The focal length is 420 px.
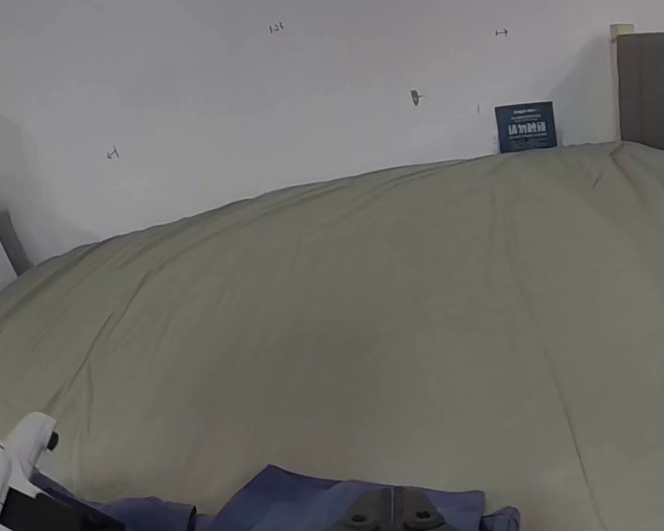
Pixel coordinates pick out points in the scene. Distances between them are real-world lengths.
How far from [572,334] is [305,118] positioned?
1.04m

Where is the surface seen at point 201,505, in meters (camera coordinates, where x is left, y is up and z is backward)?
(0.117, -0.197, -0.310)

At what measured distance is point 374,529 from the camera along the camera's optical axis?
81mm

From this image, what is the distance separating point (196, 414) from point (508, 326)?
344mm

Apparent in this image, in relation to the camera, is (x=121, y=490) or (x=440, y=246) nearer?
(x=121, y=490)

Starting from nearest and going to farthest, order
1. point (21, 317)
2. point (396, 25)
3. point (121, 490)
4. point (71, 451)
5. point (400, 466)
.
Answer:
point (400, 466) < point (121, 490) < point (71, 451) < point (21, 317) < point (396, 25)

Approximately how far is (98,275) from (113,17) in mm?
845

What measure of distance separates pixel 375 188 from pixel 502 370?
68.9 centimetres

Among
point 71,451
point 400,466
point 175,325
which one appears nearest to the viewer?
point 400,466

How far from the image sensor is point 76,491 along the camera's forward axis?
0.35m

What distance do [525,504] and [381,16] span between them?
1.20 m

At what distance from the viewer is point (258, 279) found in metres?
0.67

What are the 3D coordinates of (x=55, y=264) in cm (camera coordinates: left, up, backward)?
(94.0, 2.7, -125.8)

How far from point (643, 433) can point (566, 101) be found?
1.14 m

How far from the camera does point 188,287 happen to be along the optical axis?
724mm

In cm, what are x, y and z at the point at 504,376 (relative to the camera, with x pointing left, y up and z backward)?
(-15.6, -10.0, -35.1)

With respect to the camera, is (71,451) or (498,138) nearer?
(71,451)

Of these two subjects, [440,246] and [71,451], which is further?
[440,246]

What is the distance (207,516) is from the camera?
295 millimetres

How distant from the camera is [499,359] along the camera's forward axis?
37.3 centimetres

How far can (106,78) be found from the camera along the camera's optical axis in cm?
122.1

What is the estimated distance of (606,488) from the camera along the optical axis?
0.732 feet

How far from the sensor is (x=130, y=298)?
0.76 m
